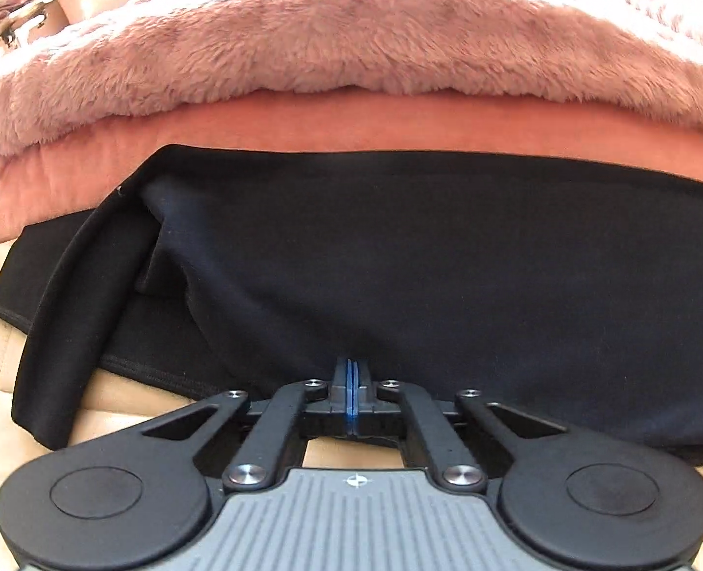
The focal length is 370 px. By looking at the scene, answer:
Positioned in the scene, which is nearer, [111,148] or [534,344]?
[534,344]

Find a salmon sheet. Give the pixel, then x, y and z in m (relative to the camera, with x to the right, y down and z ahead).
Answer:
[354, 126], at (0.002, -0.123, 0.264)

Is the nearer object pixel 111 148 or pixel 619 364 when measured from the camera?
pixel 619 364

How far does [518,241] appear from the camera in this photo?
7.74 inches

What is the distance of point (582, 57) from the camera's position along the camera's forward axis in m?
0.231

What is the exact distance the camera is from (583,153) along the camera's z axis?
0.252m

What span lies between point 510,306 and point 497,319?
0.012 m

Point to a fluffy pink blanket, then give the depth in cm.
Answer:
[354,37], 23.3 cm

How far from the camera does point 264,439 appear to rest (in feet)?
0.243

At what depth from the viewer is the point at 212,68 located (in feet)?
0.782

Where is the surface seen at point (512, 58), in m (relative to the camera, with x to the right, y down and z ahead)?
(0.132, -0.187, 0.238)

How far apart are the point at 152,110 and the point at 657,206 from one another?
432 mm

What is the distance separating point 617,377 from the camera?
0.506ft

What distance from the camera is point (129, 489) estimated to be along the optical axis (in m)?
0.050

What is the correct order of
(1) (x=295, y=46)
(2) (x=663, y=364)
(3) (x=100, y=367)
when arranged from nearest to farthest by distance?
1. (2) (x=663, y=364)
2. (3) (x=100, y=367)
3. (1) (x=295, y=46)

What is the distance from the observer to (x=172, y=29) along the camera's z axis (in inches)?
8.51

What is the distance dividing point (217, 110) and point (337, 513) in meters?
0.301

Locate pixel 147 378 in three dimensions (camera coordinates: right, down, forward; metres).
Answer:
(-0.113, 0.052, 0.175)

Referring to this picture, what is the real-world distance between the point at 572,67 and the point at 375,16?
6.99 inches
